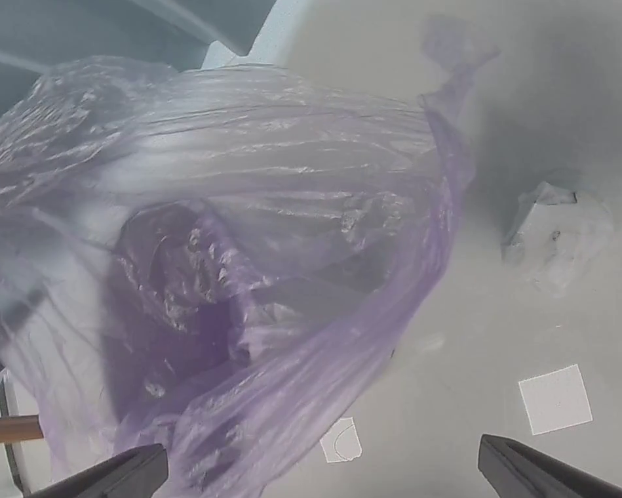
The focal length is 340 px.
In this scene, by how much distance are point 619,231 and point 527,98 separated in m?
0.159

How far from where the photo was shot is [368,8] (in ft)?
1.362

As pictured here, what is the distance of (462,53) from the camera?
1.114ft

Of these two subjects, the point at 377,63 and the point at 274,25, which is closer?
the point at 377,63

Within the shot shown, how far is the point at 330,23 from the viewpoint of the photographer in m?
0.450

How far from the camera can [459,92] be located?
341 millimetres

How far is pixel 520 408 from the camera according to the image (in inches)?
10.72

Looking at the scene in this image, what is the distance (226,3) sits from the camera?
0.442 metres

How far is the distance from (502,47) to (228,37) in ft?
1.254

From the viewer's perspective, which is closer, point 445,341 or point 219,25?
point 445,341

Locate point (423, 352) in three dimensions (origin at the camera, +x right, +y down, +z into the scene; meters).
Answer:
(0.121, 0.109, 0.341)

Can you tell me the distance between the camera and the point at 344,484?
382mm

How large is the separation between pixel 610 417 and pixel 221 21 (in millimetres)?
679

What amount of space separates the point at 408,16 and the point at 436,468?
1.778 ft

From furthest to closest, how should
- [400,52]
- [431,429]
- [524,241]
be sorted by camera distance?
[400,52] → [431,429] → [524,241]

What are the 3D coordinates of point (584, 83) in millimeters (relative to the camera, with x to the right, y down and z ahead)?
(267, -172, 262)

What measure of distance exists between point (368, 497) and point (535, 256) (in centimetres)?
34.8

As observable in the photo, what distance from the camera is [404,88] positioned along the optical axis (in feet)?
1.248

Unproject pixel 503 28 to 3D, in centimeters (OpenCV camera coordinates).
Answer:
(20.9, -25.0, 31.2)

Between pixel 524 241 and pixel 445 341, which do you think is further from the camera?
pixel 445 341

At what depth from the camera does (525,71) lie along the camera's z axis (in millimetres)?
298

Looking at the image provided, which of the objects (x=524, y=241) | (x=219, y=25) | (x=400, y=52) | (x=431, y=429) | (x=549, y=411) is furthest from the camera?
(x=219, y=25)

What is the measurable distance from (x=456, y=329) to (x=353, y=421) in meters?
0.174
